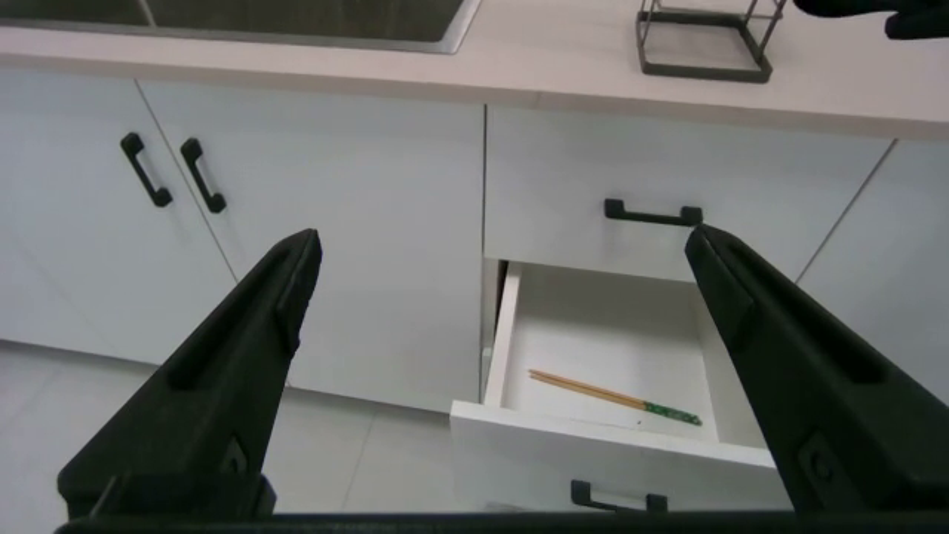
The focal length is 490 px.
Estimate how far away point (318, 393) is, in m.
1.074
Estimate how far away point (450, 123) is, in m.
0.504
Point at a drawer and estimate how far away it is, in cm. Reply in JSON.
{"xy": [768, 180], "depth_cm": 49.2}
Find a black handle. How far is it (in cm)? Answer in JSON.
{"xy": [193, 153], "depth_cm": 57.8}
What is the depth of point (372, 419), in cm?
103.5
